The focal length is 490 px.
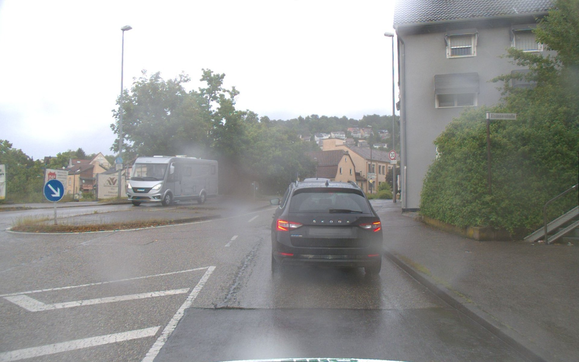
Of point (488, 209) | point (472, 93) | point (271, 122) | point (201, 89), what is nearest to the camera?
point (488, 209)

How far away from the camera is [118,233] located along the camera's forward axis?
42.8ft

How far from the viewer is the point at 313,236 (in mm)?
6697

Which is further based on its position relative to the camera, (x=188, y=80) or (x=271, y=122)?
(x=271, y=122)

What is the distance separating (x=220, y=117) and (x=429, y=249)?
109 ft

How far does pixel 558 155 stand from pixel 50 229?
13.1m

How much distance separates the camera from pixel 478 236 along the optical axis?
1107cm

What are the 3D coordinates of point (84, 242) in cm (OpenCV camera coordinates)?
(-477, 141, 1107)

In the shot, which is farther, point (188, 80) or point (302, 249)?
point (188, 80)

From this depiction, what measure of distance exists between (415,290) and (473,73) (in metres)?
15.5

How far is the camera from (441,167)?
1435 cm

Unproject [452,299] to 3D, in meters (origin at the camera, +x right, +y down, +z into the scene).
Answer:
(1.99, 1.45, 6.13)

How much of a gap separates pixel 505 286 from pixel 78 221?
10958mm

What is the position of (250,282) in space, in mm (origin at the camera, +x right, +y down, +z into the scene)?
(-636, 1438, 7019)

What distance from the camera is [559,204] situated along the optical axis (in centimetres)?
1171

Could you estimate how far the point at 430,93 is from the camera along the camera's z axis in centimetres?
2054

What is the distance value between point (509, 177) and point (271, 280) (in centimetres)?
725

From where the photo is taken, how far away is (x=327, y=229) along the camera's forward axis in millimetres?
6726

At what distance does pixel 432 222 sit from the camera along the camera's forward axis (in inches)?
587

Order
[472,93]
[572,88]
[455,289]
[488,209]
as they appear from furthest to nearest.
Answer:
[472,93], [572,88], [488,209], [455,289]

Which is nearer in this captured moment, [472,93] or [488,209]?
[488,209]

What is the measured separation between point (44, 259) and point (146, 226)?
5577 mm

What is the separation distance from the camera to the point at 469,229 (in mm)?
11659
